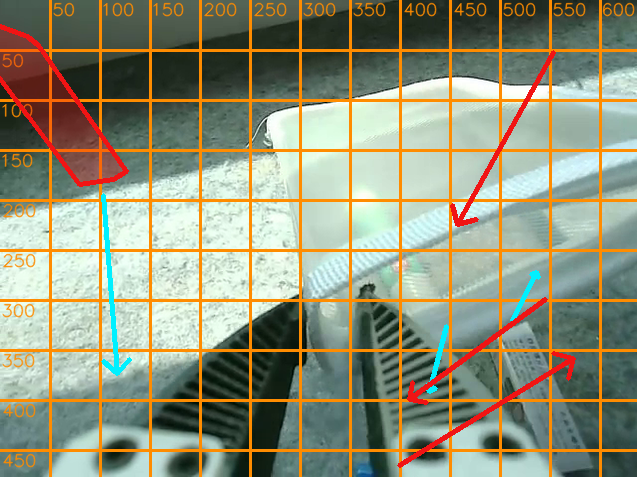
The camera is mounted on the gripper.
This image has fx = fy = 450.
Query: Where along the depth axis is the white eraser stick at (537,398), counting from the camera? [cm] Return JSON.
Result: {"value_cm": 18.7}
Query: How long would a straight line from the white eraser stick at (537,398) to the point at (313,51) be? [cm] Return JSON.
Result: {"value_cm": 34.9}
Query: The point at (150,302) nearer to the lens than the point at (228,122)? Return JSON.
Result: {"value": true}
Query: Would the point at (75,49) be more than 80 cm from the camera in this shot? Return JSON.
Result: {"value": false}
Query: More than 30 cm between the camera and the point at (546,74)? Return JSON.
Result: {"value": true}
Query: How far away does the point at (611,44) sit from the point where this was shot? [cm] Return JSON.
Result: {"value_cm": 39.1}
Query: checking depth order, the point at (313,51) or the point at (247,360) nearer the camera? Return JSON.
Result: {"value": "point at (247,360)"}
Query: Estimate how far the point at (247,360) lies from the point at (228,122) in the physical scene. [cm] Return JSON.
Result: {"value_cm": 28.2}
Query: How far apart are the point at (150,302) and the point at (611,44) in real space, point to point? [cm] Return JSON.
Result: {"value_cm": 42.9}
